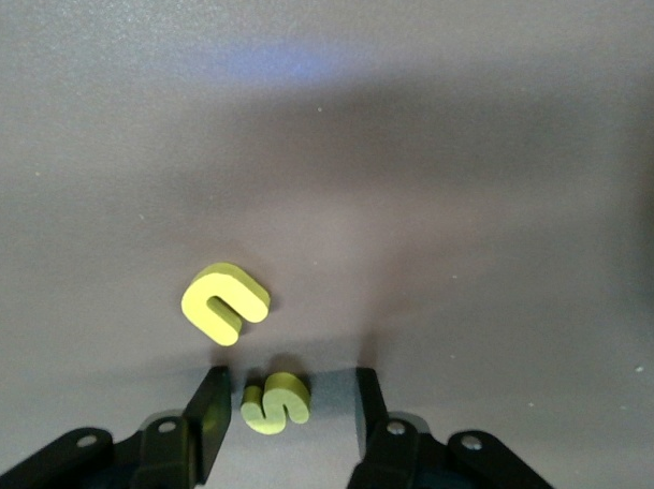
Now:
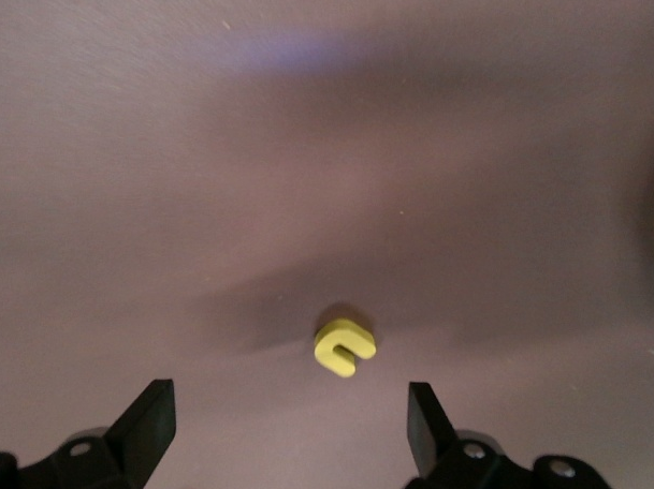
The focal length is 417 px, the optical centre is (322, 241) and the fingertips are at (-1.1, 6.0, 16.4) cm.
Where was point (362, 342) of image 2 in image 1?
[250, 299]
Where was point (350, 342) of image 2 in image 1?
[232, 295]
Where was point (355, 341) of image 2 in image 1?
[240, 295]
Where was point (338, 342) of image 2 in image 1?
[216, 292]
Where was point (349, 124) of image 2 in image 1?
out of view
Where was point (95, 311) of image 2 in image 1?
out of view
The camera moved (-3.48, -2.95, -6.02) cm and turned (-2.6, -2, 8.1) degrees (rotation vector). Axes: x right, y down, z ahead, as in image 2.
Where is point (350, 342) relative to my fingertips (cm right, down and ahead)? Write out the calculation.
In image 1: (232, 295)
Lens distortion: small
Without the rotation = (232, 295) rotated by (2.6, 2, -8.1) degrees = (255, 287)
Shift in x = 255 - 350 = -95 px
Pixels from centre = 255 - 322 = -67 px
Depth = (focal length * move right - pixels from centre * move ahead) / shift = (417 * (-3.48) - (-67) * (-6.02)) / (-95) = (-1451.16 - 403.34) / (-95) = -1854.5 / (-95) = 19.5 cm
Right of the camera = (x - centre x) * depth / focal length = (350 - 322) * 19.5 / 417 = 1.3 cm
Down from the camera = (y - centre y) * depth / focal length = (342 - 241) * 19.5 / 417 = 4.7 cm
Offset = (right, down, depth) - fingertips = (1.3, 4.7, 19.5) - (-1.1, 6.0, 16.4) = (2.4, -1.3, 3.1) cm
Would the fingertips close on that exact spot? no
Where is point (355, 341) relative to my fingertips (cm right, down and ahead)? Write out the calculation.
In image 1: (240, 295)
Lens distortion: small
Without the rotation = (240, 295) rotated by (2.6, 2, -8.1) degrees = (262, 286)
Shift in x = 262 - 355 = -93 px
Pixels from centre = 262 - 322 = -60 px
Depth = (focal length * move right - pixels from centre * move ahead) / shift = (417 * (-3.48) - (-60) * (-6.02)) / (-93) = (-1451.16 - 361.2) / (-93) = -1812.36 / (-93) = 19.5 cm
Right of the camera = (x - centre x) * depth / focal length = (355 - 322) * 19.5 / 417 = 1.5 cm
Down from the camera = (y - centre y) * depth / focal length = (341 - 241) * 19.5 / 417 = 4.7 cm
Offset = (right, down, depth) - fingertips = (1.5, 4.7, 19.5) - (-1.1, 6.0, 16.4) = (2.6, -1.3, 3.1) cm
Would the fingertips close on that exact spot? no
